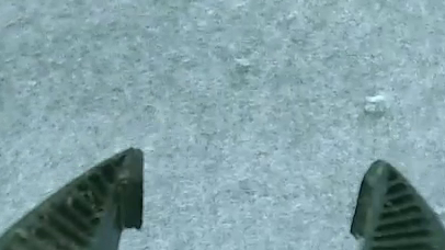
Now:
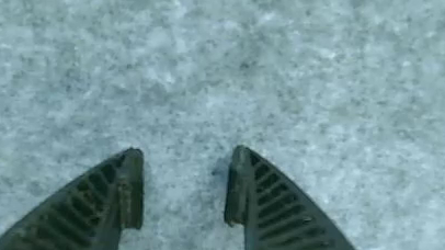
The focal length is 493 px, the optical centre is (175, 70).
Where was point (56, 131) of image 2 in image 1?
out of view
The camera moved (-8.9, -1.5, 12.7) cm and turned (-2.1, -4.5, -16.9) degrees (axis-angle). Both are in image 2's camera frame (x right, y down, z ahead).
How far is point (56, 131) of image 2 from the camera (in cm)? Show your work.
In image 1: out of view, so can't triangulate
Estimated depth ≈ 11.9 cm
